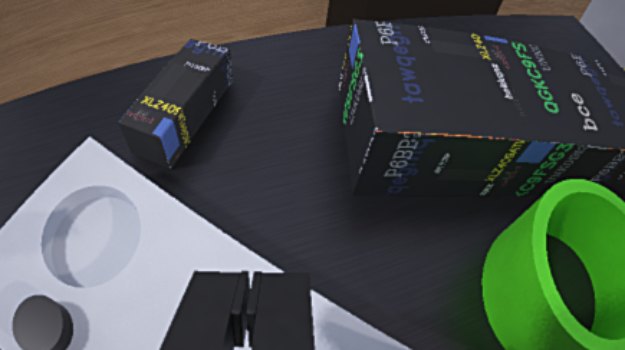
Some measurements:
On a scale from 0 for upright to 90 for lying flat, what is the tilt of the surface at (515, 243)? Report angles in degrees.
0 deg
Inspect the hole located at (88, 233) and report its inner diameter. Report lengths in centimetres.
5 cm
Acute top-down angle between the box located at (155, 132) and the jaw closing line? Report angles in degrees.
68 deg
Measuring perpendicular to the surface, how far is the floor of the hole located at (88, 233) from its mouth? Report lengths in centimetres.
1 cm
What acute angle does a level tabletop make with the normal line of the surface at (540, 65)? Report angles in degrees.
90 deg
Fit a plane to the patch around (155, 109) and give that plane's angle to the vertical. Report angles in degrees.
90 deg
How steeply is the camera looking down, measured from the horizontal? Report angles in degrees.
57 deg
